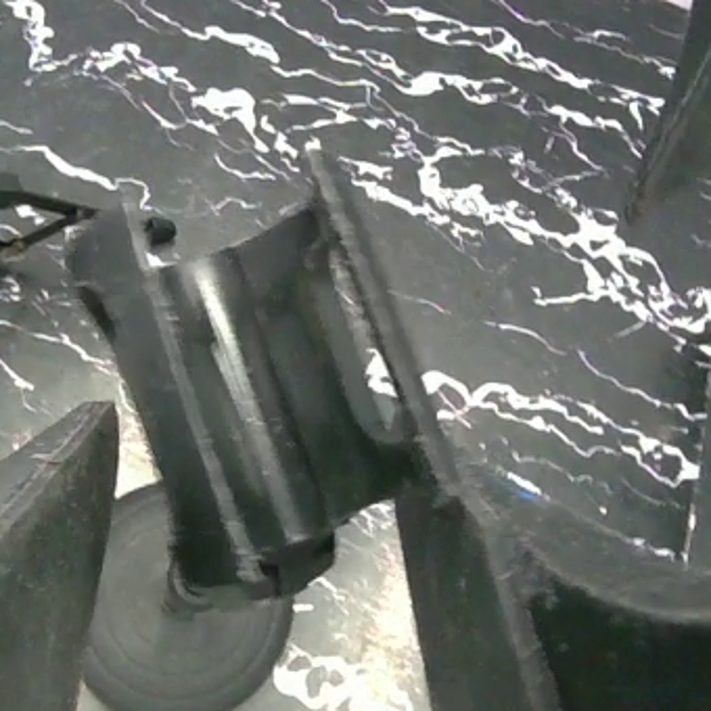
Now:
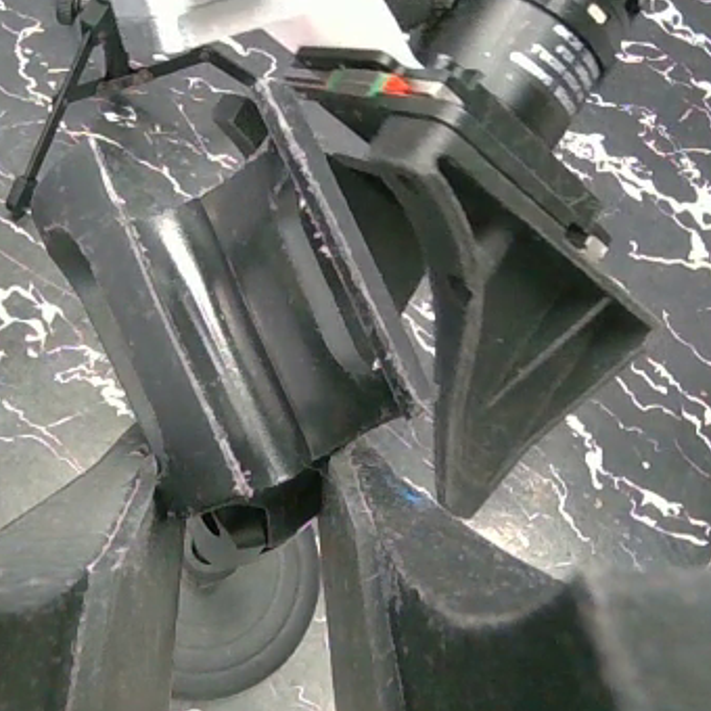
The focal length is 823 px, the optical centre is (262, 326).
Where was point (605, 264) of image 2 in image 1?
[517, 318]
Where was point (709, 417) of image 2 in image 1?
[645, 444]
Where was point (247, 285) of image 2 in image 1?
moved
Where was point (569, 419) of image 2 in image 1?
[525, 485]
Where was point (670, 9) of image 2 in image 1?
[507, 39]
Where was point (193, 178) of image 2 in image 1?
[98, 340]
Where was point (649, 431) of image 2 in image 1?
[597, 476]
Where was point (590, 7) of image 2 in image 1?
moved
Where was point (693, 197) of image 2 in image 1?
[576, 227]
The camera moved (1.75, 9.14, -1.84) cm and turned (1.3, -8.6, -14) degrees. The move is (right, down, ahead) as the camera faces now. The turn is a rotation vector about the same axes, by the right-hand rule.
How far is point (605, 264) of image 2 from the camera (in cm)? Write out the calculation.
In image 1: (517, 318)
Lens distortion: small
Corrected for the turn = (517, 318) rotated by (-1.3, 8.6, 14) degrees = (651, 418)
Disparity in y = 418 − 264 = 154 px
Pixels from centre = 418 − 326 = 92 px
Depth = (focal length × move down − pixels from centre × move ahead) / disparity = (823 × 9.14 − 92 × (-1.84)) / 154 = (7522.22 − (-169.28)) / 154 = 7691.5 / 154 = 49.9 cm
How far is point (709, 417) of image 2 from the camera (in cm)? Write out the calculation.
In image 1: (645, 444)
Lens distortion: small
Corrected for the turn = (645, 444) rotated by (-1.3, 8.6, 14) degrees = (761, 587)
Disparity in y = 587 − 417 = 170 px
Pixels from centre = 587 − 326 = 261 px
Depth = (focal length × move down − pixels from centre × move ahead) / disparity = (823 × 9.14 − 261 × (-1.84)) / 170 = (7522.22 − (-480.24)) / 170 = 8002.46 / 170 = 47.1 cm
